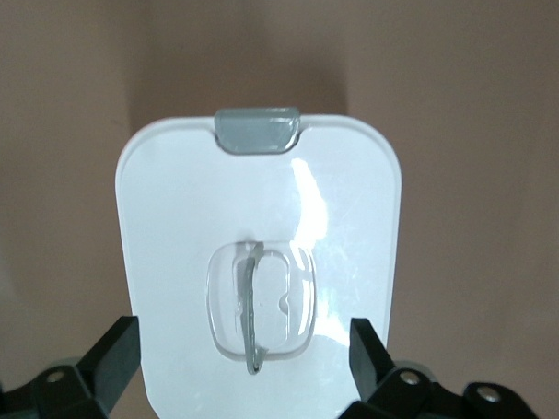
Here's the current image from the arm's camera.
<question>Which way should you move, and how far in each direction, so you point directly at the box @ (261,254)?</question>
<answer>right: 0.5 cm / up: 0.4 cm</answer>
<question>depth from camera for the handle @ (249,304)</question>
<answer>roughly 31.1 cm</answer>
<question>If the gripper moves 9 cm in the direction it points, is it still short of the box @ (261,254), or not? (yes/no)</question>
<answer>yes</answer>
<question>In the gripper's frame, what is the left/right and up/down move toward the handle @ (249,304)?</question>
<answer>left: 0.6 cm / down: 4.0 cm</answer>
